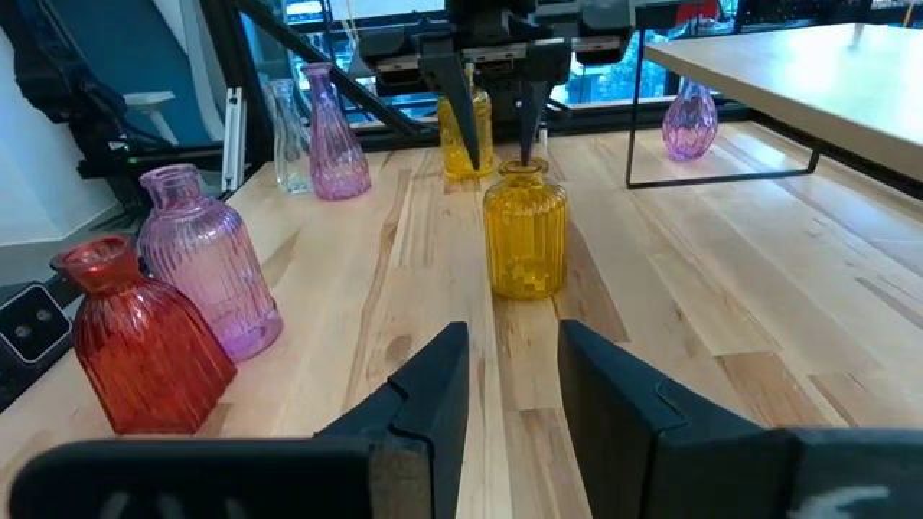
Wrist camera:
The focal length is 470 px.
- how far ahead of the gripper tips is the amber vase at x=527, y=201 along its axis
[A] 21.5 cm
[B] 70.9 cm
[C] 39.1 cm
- [A] 21.5 cm
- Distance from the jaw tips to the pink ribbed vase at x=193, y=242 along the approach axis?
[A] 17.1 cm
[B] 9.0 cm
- [A] 17.1 cm
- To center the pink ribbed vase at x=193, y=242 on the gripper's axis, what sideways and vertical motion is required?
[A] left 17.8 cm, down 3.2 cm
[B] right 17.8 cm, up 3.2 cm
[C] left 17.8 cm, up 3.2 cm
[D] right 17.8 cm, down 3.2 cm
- [A] left 17.8 cm, down 3.2 cm
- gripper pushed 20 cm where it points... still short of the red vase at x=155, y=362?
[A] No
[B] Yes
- [A] No
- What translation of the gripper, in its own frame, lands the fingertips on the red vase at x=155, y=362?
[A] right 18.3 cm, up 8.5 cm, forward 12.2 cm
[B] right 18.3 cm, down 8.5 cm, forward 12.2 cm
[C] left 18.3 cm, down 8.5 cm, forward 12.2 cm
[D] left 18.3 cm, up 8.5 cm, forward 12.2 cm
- [C] left 18.3 cm, down 8.5 cm, forward 12.2 cm
